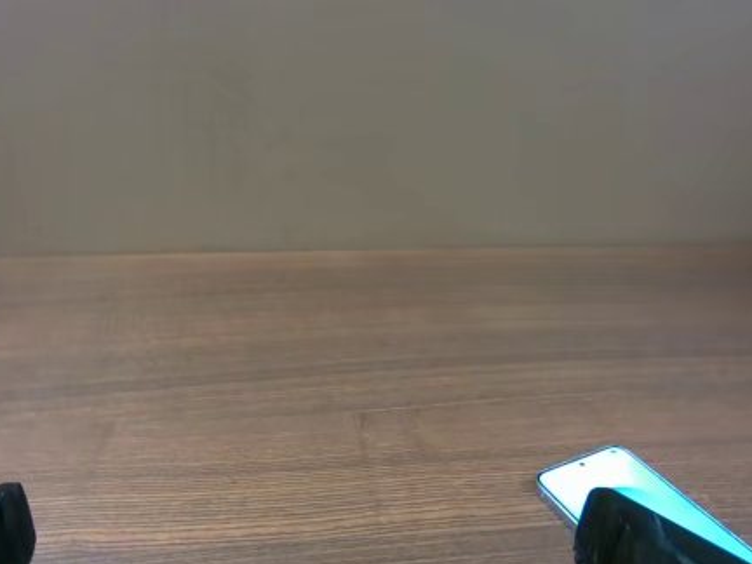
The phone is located 12 inches from the end effector's fingertips.
